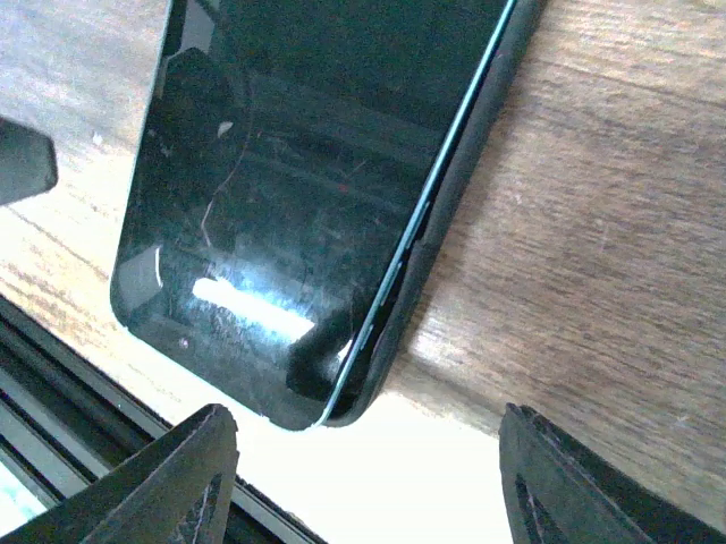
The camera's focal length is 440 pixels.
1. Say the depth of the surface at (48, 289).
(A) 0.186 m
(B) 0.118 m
A
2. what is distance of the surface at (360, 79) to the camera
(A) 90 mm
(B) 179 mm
A
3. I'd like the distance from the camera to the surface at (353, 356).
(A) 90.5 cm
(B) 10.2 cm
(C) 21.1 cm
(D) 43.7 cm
B
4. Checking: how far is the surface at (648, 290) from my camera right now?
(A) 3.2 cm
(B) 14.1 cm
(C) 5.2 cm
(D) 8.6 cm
D
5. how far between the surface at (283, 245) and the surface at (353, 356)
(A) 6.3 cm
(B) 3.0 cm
B
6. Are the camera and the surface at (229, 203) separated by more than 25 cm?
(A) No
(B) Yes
A
